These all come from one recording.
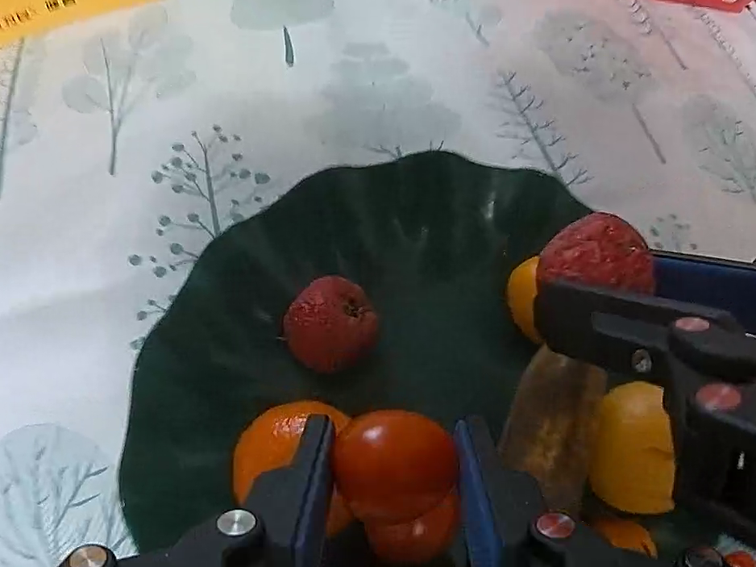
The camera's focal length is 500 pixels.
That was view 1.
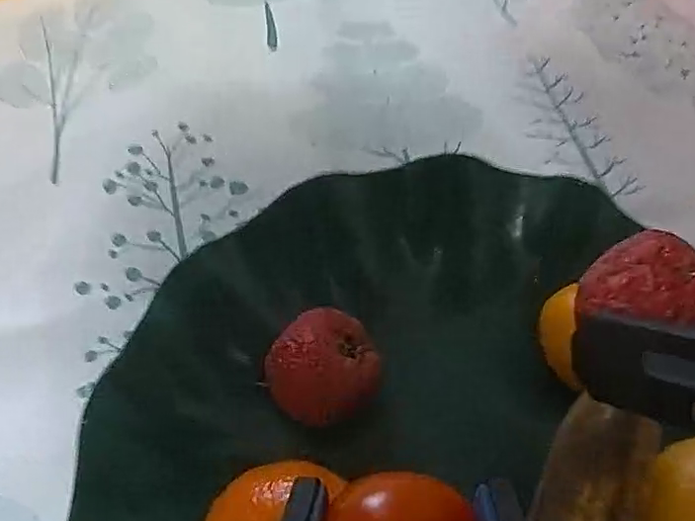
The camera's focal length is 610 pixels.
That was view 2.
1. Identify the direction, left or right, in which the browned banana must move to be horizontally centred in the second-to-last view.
left
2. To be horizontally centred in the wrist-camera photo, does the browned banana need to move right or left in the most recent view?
left
